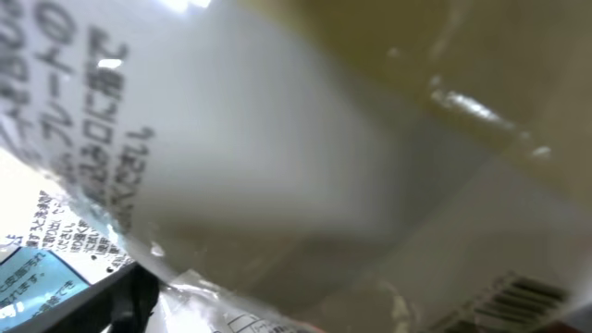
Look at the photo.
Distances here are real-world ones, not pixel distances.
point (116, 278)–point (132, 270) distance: 0.2 in.
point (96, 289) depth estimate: 2.8 in.
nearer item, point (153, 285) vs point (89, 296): Point (89, 296).
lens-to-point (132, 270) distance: 3.2 in.
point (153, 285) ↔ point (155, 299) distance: 0.2 in.
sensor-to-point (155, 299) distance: 3.6 in.
